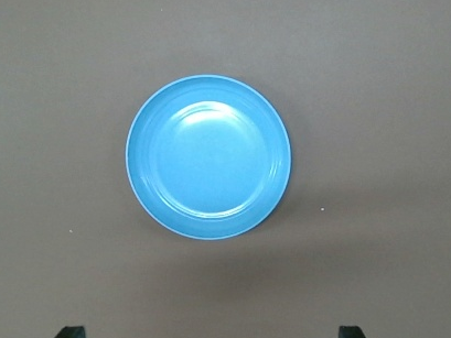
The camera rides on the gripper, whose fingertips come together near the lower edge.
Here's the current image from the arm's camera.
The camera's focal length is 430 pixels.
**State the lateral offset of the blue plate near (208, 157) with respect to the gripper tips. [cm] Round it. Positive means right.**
-3

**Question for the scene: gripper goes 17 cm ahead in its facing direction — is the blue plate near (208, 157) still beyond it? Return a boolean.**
True

